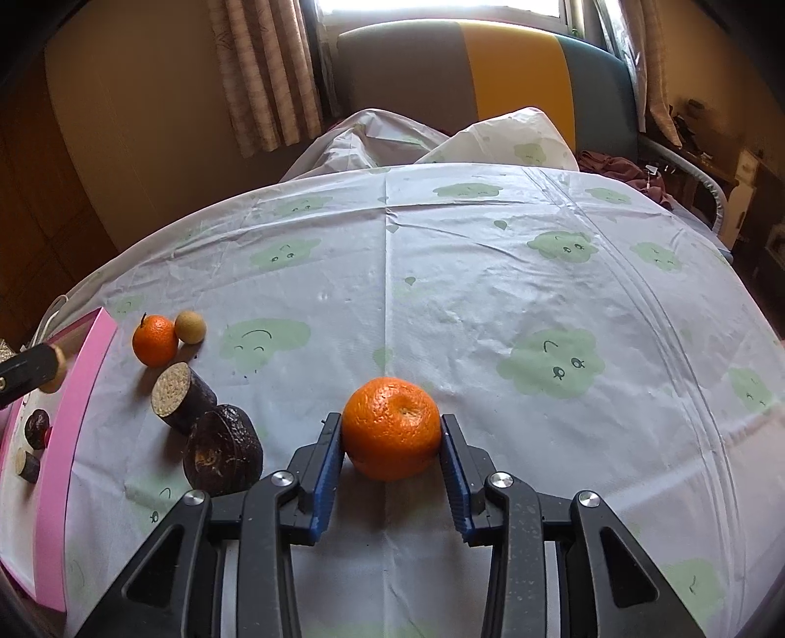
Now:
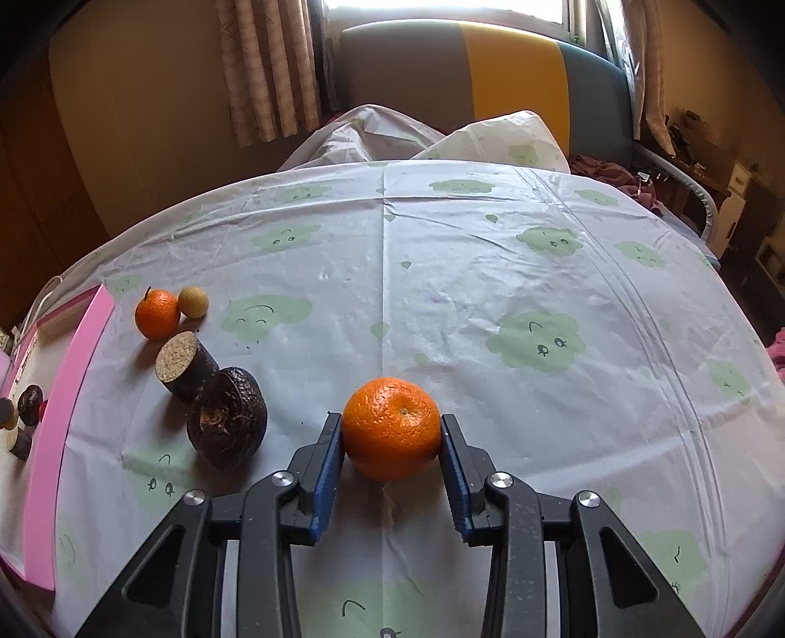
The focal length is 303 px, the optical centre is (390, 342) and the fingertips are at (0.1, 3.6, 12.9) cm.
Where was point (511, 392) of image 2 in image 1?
[524, 423]
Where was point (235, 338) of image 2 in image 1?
[233, 366]
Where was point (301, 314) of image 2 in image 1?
[300, 340]
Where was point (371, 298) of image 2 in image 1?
[373, 320]
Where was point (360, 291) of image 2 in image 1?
[362, 312]
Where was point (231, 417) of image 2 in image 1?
[224, 460]
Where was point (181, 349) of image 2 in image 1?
[176, 382]
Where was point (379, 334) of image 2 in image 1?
[381, 361]
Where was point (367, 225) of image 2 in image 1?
[369, 238]
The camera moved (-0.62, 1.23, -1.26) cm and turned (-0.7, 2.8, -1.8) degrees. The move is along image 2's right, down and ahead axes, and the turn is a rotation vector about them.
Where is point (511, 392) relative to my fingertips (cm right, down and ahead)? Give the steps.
In image 1: (524, 423)
Lens distortion: too large to triangulate
Depth ≈ 14.0 cm
Right of the camera ≈ 6.0 cm
Down from the camera ≈ 2.5 cm
From the fingertips = (right, down, depth) - fingertips = (6.0, 2.5, 14.0) - (0.1, 3.6, 12.9) = (5.9, -1.1, 1.1) cm
Is that point where the fingertips would close? no
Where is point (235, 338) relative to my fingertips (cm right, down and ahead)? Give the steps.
In image 1: (233, 366)
Lens distortion: noticeable, but triangulation still works here
Corrected for the turn = (233, 366) rotated by (0.7, -2.8, 1.8) degrees = (213, 358)
Parallax in x = 213 - 235 = -22 px
Pixels from centre = 213 - 390 = -177 px
Depth = (focal length × move right - pixels from centre × move ahead) / parallax = (303 × (-0.62) - (-177) × (-1.26)) / (-22) = (-187.86 - 223.02) / (-22) = -410.88 / (-22) = 18.7 cm
Right of the camera ≈ -10.5 cm
Down from the camera ≈ -0.3 cm
From the fingertips = (right, down, depth) - fingertips = (-10.5, -0.3, 18.7) - (0.1, 3.6, 12.9) = (-10.6, -3.9, 5.8) cm
Is that point where the fingertips would close? no
